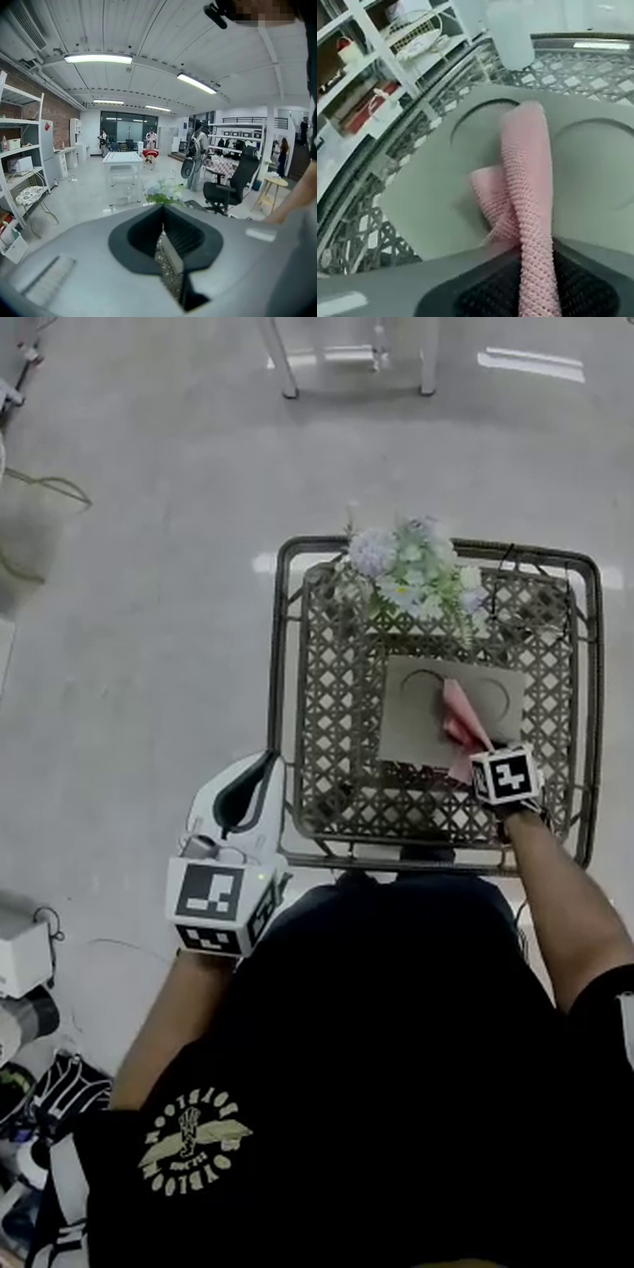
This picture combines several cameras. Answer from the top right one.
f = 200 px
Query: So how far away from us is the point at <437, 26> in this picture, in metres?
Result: Roughly 2.242 metres.
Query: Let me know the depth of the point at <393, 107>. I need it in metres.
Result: Maybe 1.791 metres.
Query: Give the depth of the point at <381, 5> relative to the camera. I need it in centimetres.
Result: It's about 194.1 centimetres away.
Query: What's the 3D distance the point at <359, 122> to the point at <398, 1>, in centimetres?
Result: Around 119.4 centimetres, point to point.
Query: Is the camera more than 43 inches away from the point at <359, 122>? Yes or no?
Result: yes
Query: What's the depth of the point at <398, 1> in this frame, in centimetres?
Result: 165.9 centimetres.
